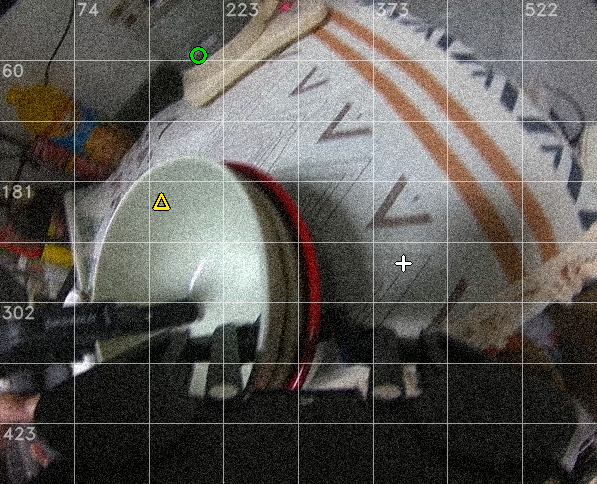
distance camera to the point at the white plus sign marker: 17.0 cm
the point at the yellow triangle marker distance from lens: 15.7 cm
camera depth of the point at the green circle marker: 25.4 cm
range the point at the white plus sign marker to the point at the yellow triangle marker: 15.9 cm
